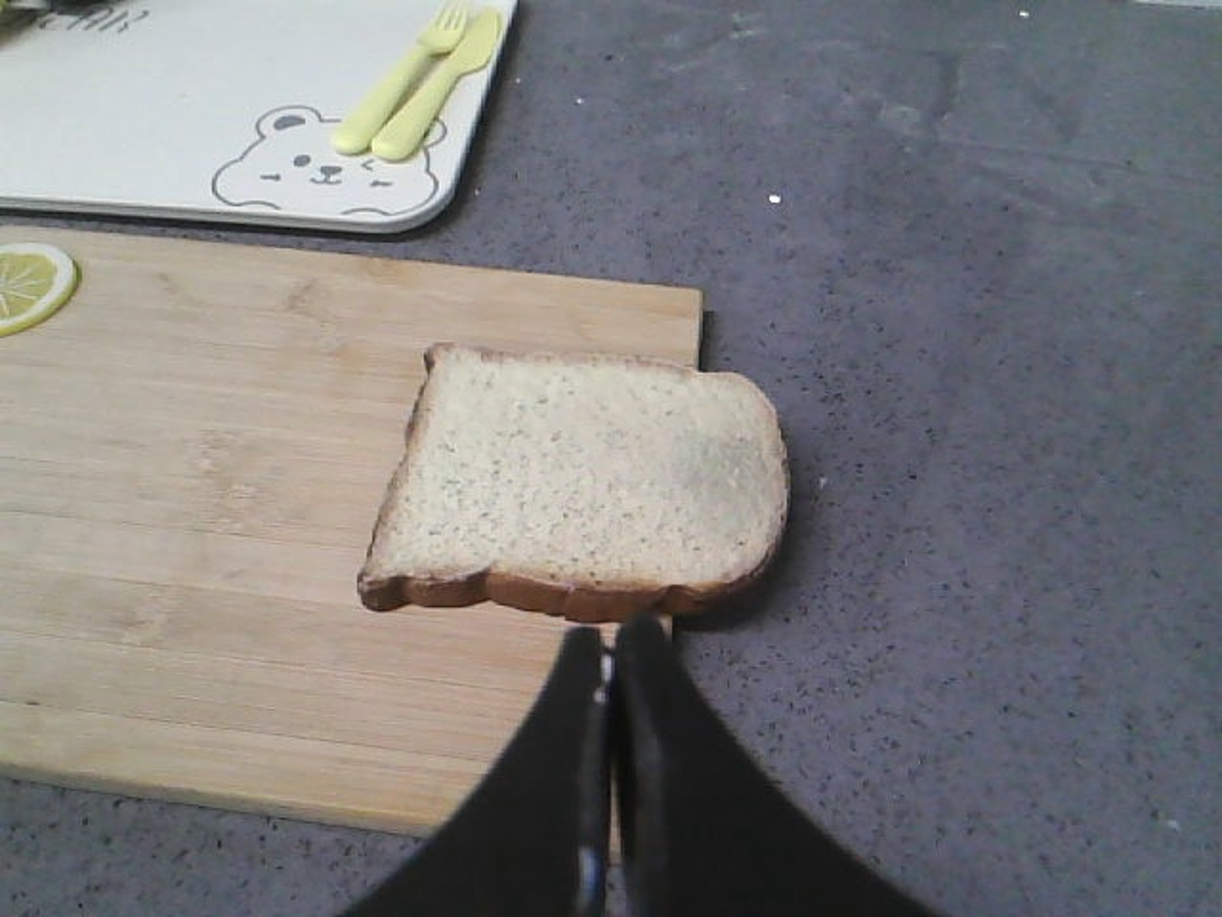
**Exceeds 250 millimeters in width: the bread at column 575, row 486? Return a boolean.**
false

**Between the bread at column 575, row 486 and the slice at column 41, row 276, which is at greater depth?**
the slice

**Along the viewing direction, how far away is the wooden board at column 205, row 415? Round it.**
37 centimeters

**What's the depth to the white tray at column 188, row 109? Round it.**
53 centimeters

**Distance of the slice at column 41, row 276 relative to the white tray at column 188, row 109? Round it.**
16 centimeters

